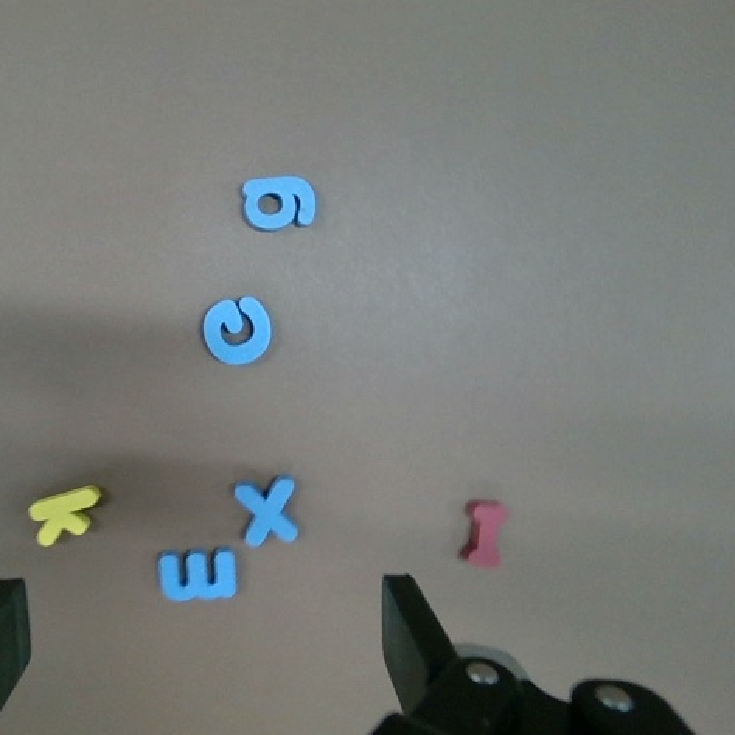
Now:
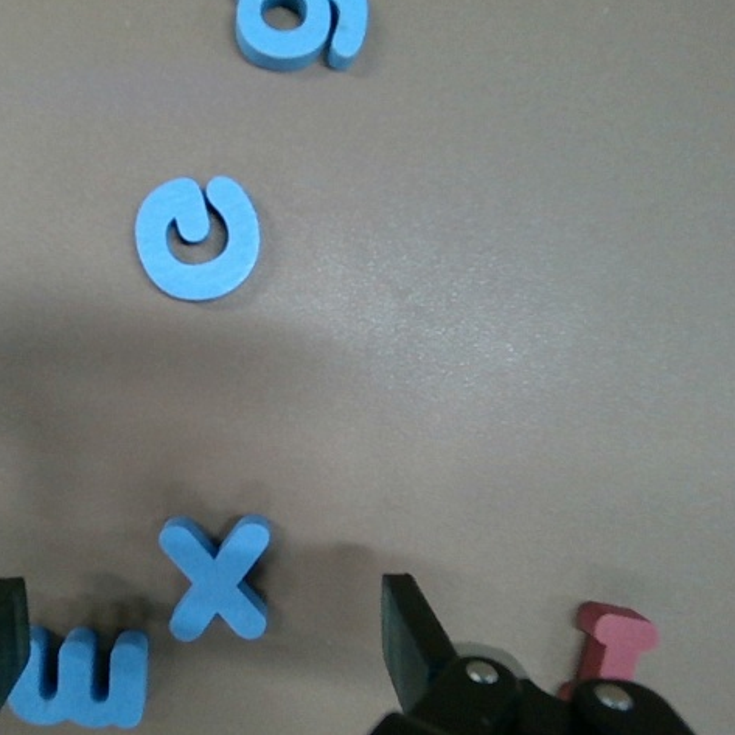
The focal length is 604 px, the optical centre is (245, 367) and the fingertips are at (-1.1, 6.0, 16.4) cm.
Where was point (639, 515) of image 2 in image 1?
[494, 448]
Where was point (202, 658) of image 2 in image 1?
[265, 554]
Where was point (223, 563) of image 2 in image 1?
[270, 503]
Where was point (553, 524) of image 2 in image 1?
[448, 459]
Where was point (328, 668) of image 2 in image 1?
[335, 552]
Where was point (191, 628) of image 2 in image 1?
[257, 539]
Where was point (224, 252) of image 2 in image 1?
[252, 337]
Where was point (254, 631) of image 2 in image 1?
[291, 536]
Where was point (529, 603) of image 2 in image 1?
[438, 505]
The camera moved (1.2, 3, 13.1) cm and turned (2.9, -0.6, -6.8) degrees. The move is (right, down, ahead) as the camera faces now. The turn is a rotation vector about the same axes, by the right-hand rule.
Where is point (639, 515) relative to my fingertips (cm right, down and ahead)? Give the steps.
Match in image 1: (494, 448)
Lens distortion: small
Without the rotation = (494, 448) rotated by (-2.9, 0.6, 6.8) degrees = (490, 510)
Parallax in x = 490 - 639 = -149 px
Pixels from centre = 490 - 245 = 245 px
Depth = (focal length · move right - pixels from centre · move ahead) / parallax = (604 · 1.2 - 245 · 13.1) / (-149) = (724.8 - 3209.5) / (-149) = -2484.7 / (-149) = 16.7 cm
Right of the camera ≈ 11.1 cm
Down from the camera ≈ 4.1 cm
From the fingertips = (right, down, depth) - fingertips = (11.1, 4.1, 16.7) - (-1.1, 6.0, 16.4) = (12.2, -1.9, 0.3) cm
Would the fingertips close on that exact spot? no
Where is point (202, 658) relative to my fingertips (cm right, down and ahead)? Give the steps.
Match in image 1: (265, 554)
Lens distortion: small
Without the rotation = (265, 554) rotated by (-2.9, 0.6, 6.8) degrees = (247, 589)
Parallax in y = 589 - 658 = -69 px
Pixels from centre = 589 - 367 = 222 px
Depth = (focal length · move down - pixels from centre · move ahead) / parallax = (604 · 3 - 222 · 13.1) / (-69) = (1812 - 2908.2) / (-69) = -1096.2 / (-69) = 15.9 cm
Right of the camera = (x - centre x) · depth / focal length = (202 - 245) · 15.9 / 604 = -1.1 cm
Down from the camera = (y - centre y) · depth / focal length = (658 - 367) · 15.9 / 604 = 7.7 cm
From the fingertips = (right, down, depth) - fingertips = (-1.1, 7.7, 15.9) - (-1.1, 6.0, 16.4) = (0.0, 1.7, -0.5) cm
Would the fingertips close on that exact spot? maybe
